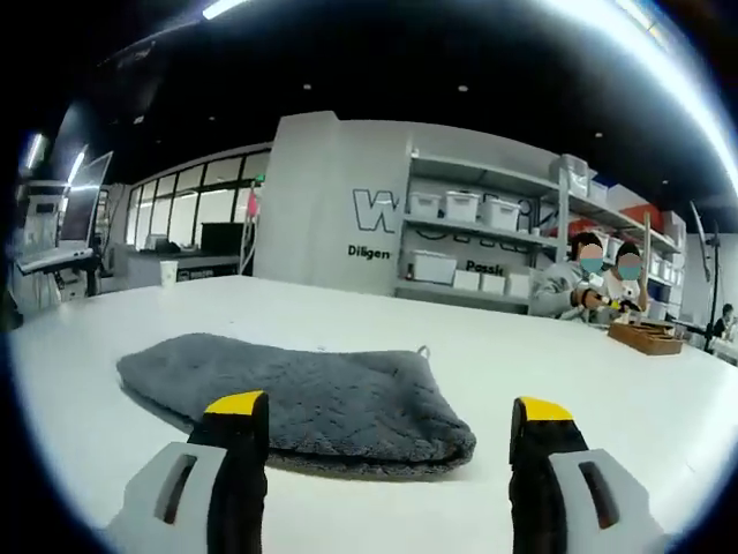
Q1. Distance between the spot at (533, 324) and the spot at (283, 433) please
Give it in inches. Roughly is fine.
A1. 32

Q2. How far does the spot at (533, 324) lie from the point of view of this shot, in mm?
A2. 720

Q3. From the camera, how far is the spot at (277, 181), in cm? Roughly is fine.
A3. 248

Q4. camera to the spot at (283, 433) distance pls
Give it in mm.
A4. 147

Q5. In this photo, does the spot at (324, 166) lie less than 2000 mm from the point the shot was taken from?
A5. Nope.

